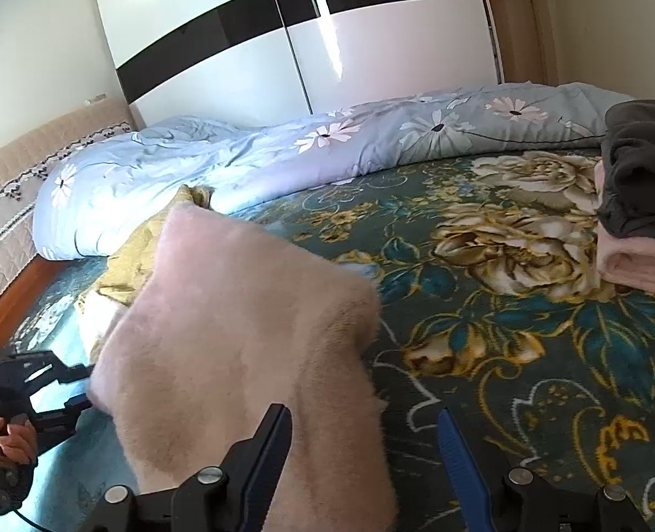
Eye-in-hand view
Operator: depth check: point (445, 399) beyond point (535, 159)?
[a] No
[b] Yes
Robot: [a]
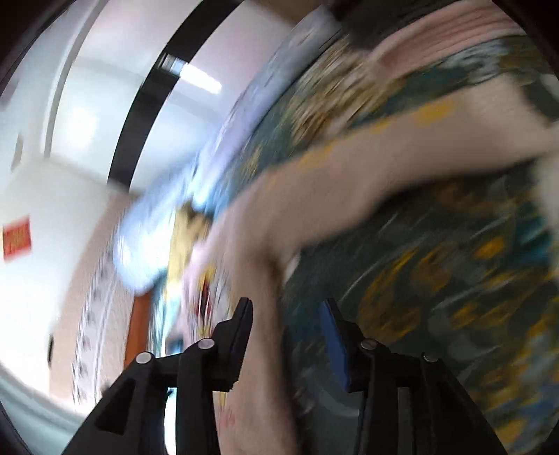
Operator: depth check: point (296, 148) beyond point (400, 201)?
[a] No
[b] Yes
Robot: [b]
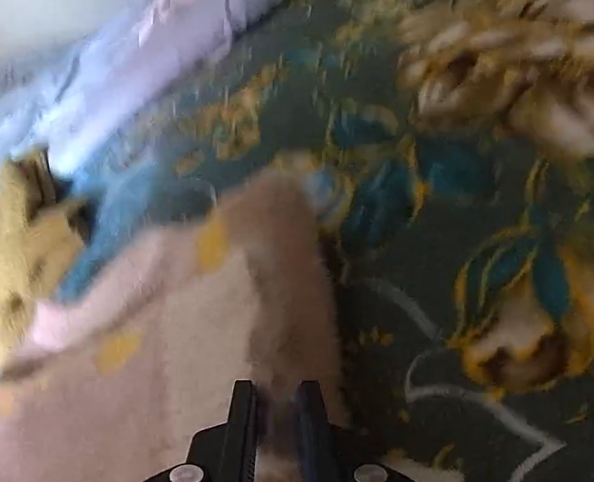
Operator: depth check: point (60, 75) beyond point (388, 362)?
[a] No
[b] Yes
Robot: [b]
